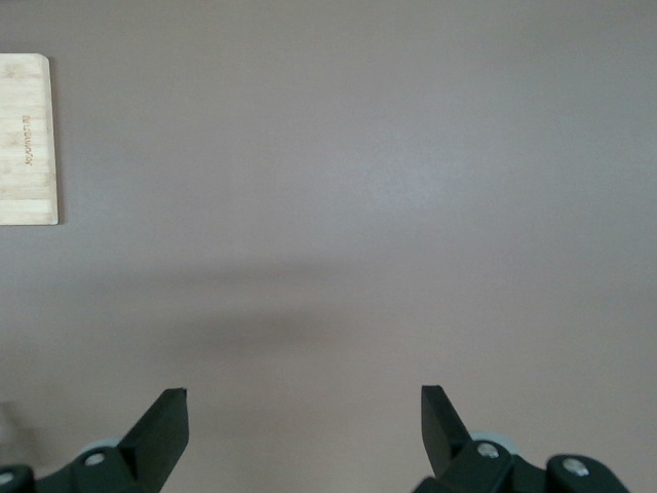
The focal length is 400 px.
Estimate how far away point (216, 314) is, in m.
0.599
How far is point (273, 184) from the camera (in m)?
0.582
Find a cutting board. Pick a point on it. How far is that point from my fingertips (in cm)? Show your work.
Where the fingertips would meet: pixel (304, 392), depth ≈ 16.4 cm
Cutting board: pixel (28, 184), depth ≈ 57.3 cm
Forward = object depth − fingertip depth = 57.3 − 16.4 = 40.9 cm
Right of the fingertips ≈ -43.1 cm
Down from the fingertips ≈ -15.3 cm
Total distance = √(forward² + right² + down²) = √(40.9² + (-43.1)² + (-15.3)²) = 61.4 cm
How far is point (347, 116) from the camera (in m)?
0.572
